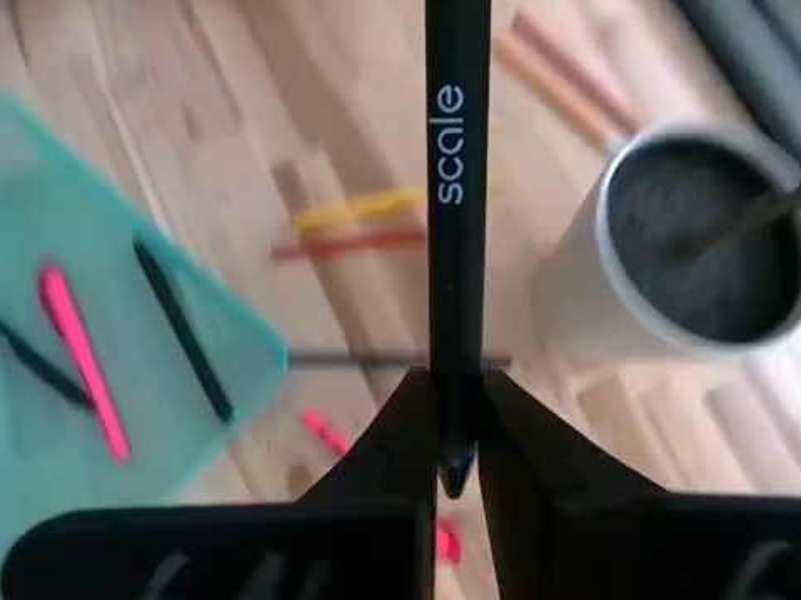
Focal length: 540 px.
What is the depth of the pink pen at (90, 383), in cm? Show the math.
True span ≈ 14.0 cm
Edge pixels: (43, 267), (121, 461)
Span in the image = sqrt((121 - 43)^2 + (461 - 267)^2) = 209 px
Depth = focal length * true span / span in the image = 540 * 14.0 / 209 = 36.2 cm
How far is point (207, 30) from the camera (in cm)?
43.1
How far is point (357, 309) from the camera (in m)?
0.39
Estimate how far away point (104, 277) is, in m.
0.36
